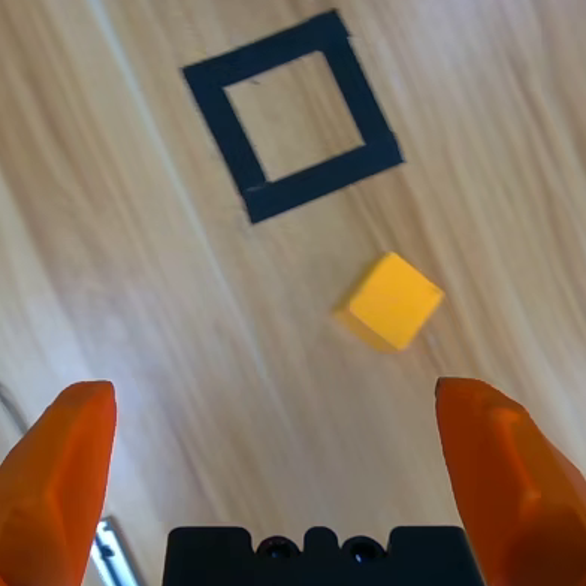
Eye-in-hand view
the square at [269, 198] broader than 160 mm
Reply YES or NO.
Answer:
NO.
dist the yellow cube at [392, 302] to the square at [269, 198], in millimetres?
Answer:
Around 98 mm.
